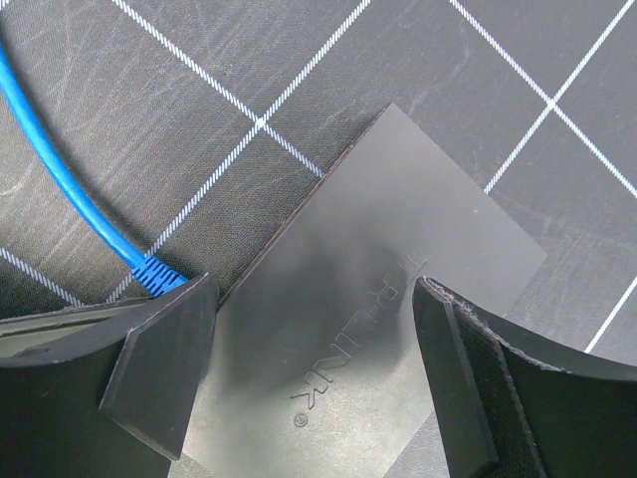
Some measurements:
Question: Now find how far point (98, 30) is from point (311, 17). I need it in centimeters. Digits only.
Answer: 8.9

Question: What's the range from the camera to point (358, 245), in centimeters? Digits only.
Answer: 15.6

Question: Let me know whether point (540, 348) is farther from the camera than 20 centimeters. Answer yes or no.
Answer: no

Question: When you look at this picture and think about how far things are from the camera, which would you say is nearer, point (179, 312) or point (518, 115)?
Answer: point (179, 312)

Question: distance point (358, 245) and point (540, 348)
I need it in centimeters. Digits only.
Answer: 8.4

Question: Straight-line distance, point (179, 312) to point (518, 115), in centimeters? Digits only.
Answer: 18.5

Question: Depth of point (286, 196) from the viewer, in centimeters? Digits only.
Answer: 17.5

